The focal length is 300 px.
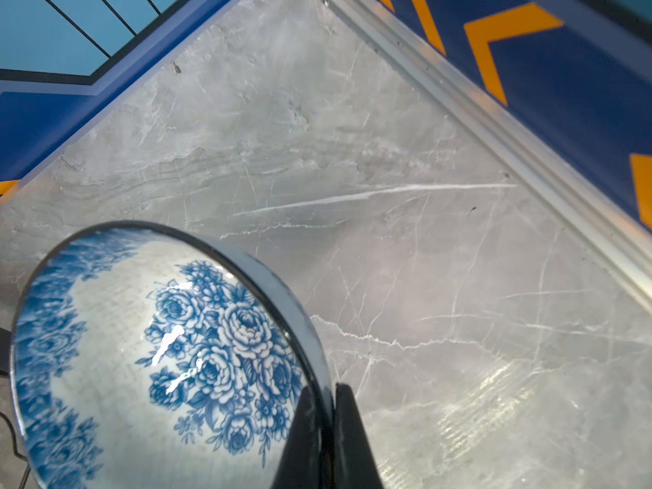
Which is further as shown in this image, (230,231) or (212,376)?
(230,231)

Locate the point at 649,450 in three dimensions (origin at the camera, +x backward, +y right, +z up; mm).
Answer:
(-183, 190, -113)

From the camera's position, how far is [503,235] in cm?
22.2

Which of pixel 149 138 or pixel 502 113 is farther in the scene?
pixel 149 138

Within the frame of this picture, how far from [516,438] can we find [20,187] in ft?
1.776

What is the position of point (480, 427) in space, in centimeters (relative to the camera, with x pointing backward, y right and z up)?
(-20.3, 10.1, -11.2)

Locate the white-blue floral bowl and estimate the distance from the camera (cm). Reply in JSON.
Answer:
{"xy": [149, 364], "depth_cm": 13.7}

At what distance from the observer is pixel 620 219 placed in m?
0.247

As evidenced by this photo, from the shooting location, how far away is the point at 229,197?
27.9cm

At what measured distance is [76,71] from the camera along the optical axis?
324mm

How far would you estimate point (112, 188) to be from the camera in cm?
31.1

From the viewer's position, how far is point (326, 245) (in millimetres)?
250

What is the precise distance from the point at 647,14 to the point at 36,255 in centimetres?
51.8

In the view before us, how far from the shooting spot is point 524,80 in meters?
0.249

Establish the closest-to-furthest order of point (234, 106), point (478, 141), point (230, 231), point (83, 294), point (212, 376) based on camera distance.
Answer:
point (83, 294)
point (212, 376)
point (478, 141)
point (230, 231)
point (234, 106)

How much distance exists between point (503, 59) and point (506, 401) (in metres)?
0.254

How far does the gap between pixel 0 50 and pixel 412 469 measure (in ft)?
1.595

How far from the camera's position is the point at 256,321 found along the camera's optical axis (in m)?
0.130
